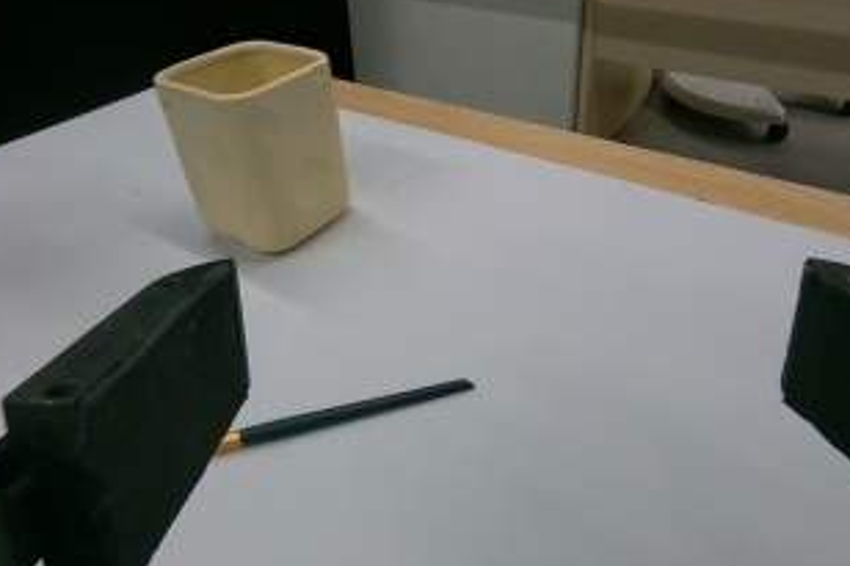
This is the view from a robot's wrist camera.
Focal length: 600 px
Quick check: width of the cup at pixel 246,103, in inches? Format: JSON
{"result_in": 3.8}
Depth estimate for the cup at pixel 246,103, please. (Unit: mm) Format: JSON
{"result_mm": 317}
